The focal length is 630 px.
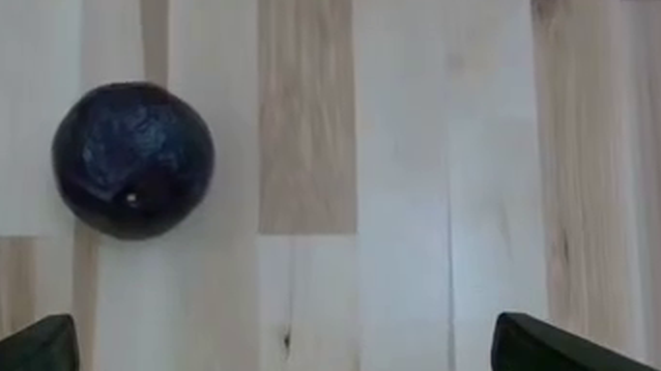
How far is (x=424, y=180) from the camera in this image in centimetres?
30.9

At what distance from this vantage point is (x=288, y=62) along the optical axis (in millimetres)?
311

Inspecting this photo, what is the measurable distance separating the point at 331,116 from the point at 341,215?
0.157 feet

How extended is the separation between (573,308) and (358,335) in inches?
3.92

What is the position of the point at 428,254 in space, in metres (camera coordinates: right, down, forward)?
(0.044, 0.032, 0.302)

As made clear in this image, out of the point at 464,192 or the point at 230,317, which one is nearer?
the point at 230,317

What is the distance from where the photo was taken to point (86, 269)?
278mm

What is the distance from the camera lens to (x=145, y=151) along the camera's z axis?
24.0 centimetres

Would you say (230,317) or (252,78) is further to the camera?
(252,78)

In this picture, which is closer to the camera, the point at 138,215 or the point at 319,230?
the point at 138,215

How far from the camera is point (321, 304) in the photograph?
0.291m

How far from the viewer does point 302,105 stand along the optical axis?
308mm

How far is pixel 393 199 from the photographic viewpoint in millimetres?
305

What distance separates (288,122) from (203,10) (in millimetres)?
70

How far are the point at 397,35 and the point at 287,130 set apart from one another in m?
0.072

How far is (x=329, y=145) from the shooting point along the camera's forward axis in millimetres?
306

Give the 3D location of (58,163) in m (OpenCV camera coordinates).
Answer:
(-0.108, -0.009, 0.239)

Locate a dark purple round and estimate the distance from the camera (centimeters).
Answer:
[134,161], 23.8 centimeters
